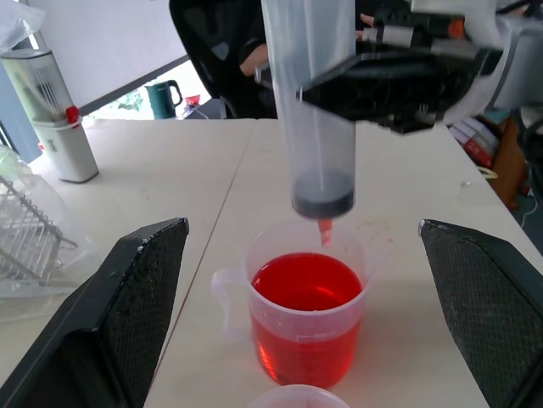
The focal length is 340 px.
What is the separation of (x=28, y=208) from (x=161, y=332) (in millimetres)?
335

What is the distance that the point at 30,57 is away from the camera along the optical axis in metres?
0.442

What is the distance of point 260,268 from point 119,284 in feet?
0.673

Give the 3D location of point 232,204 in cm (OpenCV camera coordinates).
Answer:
(-5.4, -0.1, 47.4)

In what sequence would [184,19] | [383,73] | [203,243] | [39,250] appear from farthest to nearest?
[184,19]
[203,243]
[39,250]
[383,73]

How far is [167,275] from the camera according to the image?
3.27 inches

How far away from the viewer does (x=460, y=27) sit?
16.3 centimetres

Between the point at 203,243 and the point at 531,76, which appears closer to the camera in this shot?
the point at 531,76

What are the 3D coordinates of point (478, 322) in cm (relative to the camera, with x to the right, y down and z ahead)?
(4.6, 2.6, 7.3)

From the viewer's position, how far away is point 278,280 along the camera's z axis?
0.271 meters

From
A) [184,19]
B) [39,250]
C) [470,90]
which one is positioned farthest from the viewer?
[184,19]

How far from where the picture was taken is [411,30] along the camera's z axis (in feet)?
0.553

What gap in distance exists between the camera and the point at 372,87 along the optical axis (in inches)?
6.05

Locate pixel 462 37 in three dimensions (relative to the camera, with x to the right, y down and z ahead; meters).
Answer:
(0.095, -0.083, 0.164)

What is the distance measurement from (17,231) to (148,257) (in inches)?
12.83

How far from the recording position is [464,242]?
3.14 inches

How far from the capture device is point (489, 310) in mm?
70

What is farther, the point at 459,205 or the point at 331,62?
the point at 459,205

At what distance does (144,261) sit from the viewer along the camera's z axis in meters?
0.072

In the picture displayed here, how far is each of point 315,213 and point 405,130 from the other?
73mm

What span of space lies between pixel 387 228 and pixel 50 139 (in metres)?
0.494

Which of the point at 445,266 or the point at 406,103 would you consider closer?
the point at 445,266

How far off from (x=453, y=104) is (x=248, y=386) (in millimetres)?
250
